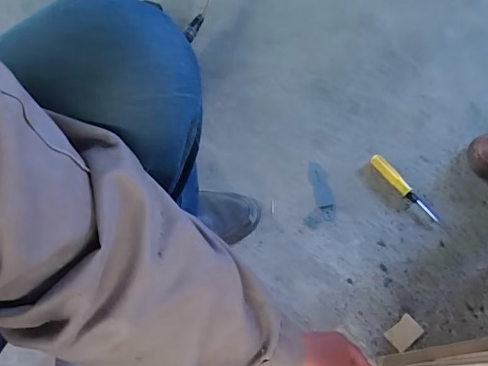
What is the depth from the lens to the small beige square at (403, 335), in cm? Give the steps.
Edges: (391, 345), (416, 321)
Physical size across the view ≈ 5.3 cm
Size in the image = √((416 − 391)² + (345 − 321)²) = 35 px
Focal length ≈ 420 px
Distance = focal length × physical size ÷ size in the image = 420 × 5.3 ÷ 35 = 63.6 cm
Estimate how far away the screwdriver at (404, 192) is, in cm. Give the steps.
Edges: (372, 156), (447, 231)
Physical size across the view ≈ 18.9 cm
Size in the image = √((447 − 372)² + (231 − 156)²) = 106 px
Distance = focal length × physical size ÷ size in the image = 420 × 18.9 ÷ 106 = 74.9 cm
